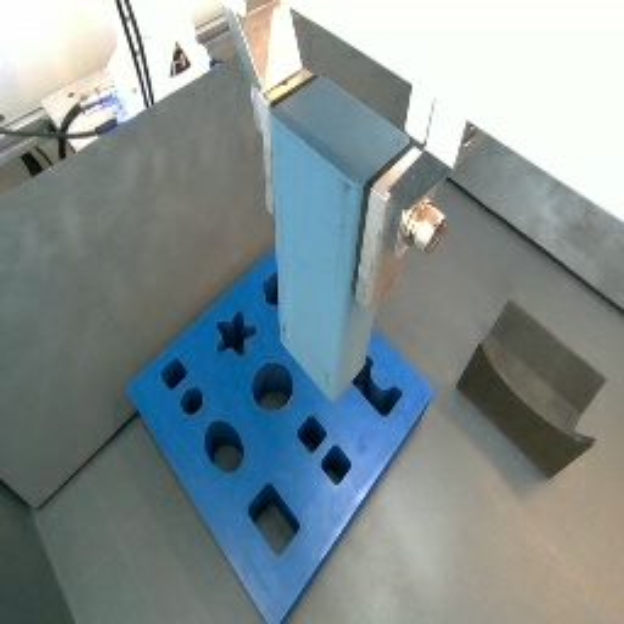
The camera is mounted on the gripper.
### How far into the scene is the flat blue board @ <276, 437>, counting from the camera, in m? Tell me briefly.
The z-distance from the camera to the flat blue board @ <276, 437> is 0.371 m.

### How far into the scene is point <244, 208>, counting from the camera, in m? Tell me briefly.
From the lens, point <244, 208> is about 0.489 m away.

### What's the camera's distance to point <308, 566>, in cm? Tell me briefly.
From where the picture was taken, point <308, 566> is about 32.1 cm away.

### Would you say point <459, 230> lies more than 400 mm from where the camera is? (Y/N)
Y

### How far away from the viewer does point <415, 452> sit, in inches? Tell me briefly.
Measured from the camera, point <415, 452> is 16.5 in away.

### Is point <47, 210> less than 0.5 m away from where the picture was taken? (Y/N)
Y

